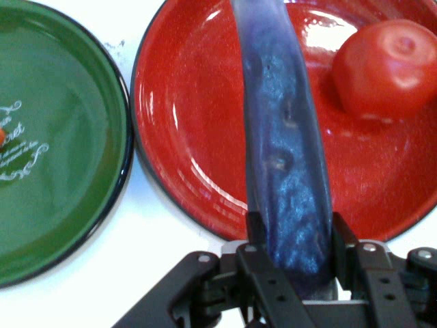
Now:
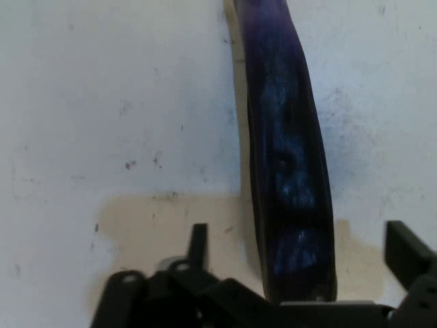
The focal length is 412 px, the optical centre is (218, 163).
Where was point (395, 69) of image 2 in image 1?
out of view
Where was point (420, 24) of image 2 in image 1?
out of view
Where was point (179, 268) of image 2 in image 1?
on the gripper
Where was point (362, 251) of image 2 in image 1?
out of view
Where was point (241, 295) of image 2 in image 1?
on the gripper
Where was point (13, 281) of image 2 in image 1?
out of view
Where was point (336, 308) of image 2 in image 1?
on the gripper
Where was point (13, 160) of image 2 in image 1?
out of view
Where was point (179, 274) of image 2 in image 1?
on the gripper
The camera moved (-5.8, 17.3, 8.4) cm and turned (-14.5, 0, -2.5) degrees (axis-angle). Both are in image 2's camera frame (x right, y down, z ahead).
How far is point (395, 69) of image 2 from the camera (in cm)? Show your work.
Same point in image 1: out of view, so can't triangulate
Depth: about 23.6 cm
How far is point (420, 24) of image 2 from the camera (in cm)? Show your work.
Same point in image 1: out of view, so can't triangulate
Depth: about 23.5 cm
